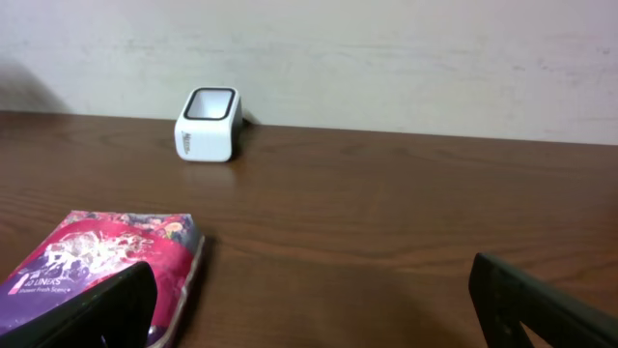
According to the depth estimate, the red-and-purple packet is 25.5 cm from the camera.
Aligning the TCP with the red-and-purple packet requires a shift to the left.
